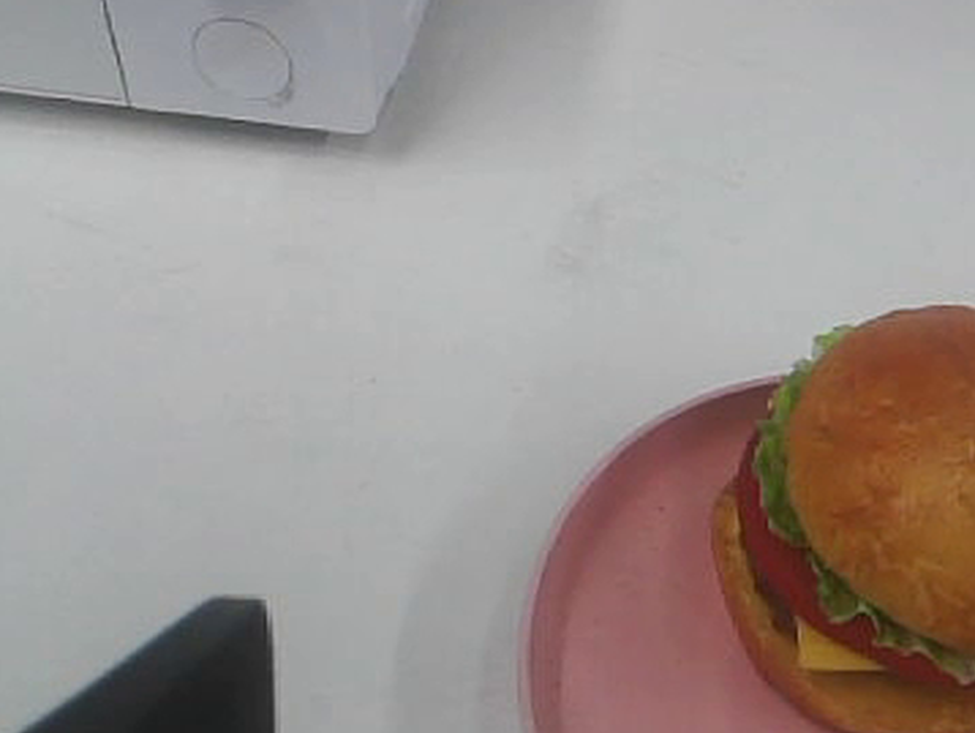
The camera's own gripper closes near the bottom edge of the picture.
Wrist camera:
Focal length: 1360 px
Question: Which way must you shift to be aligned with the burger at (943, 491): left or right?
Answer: Right for the burger at (943, 491).

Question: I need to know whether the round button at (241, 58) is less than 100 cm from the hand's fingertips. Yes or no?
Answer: Yes.

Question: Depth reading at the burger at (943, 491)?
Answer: The camera is 31.4 cm from the burger at (943, 491).

